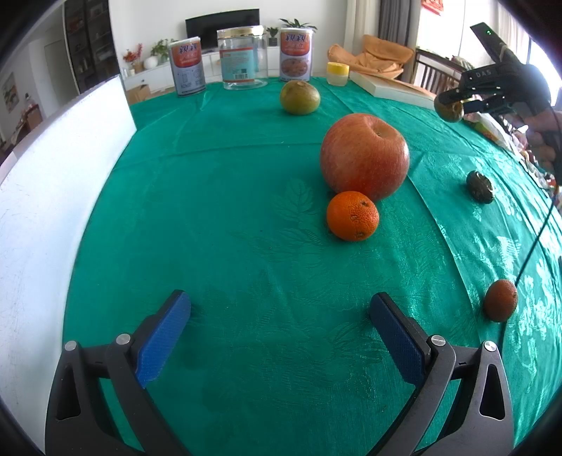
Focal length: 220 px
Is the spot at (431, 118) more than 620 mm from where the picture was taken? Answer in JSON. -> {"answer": false}
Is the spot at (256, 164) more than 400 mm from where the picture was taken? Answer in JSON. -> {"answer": false}
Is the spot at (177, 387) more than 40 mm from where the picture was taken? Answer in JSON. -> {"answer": true}
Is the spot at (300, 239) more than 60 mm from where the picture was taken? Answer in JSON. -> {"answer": true}
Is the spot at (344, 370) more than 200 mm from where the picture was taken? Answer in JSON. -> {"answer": false}
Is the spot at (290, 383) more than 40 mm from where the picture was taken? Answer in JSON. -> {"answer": true}
